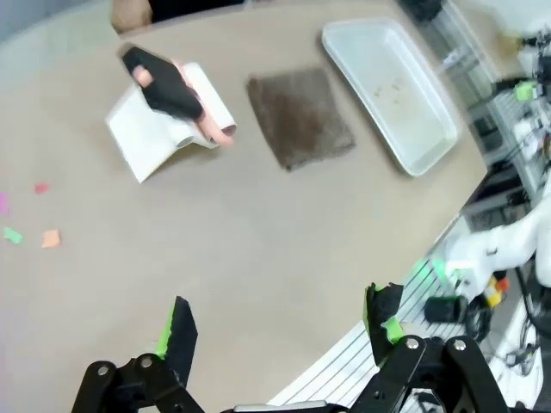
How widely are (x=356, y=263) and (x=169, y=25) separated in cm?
52.1

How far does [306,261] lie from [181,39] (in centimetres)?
41.9

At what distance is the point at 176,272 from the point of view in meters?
0.38

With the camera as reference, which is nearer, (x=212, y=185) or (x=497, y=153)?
(x=212, y=185)

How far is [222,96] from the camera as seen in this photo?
45.4 centimetres

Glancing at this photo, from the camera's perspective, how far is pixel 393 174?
1.928 ft

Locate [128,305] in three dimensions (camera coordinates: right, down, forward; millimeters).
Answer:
(-190, 103, 346)

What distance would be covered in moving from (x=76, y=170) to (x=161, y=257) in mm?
165

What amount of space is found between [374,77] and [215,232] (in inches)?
19.50

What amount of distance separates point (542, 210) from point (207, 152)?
32.17 inches

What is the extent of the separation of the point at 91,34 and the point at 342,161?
131.8cm

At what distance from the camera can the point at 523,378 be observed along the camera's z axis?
0.82 m

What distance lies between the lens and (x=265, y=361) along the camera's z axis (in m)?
0.41

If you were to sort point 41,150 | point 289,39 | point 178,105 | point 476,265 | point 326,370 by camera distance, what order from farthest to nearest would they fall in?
point 476,265
point 326,370
point 289,39
point 41,150
point 178,105

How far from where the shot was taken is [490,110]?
142.6 centimetres

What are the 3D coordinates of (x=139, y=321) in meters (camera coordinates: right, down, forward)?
(-0.176, 0.123, 0.348)

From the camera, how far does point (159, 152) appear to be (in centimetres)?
35.3

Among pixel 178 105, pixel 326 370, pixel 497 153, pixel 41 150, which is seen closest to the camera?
pixel 178 105

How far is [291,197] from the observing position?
1.558ft

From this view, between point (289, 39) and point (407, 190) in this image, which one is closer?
point (289, 39)

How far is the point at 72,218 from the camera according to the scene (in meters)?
0.33

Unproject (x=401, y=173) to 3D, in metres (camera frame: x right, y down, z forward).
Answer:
(0.247, -0.101, 0.599)

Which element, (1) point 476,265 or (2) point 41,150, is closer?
(2) point 41,150
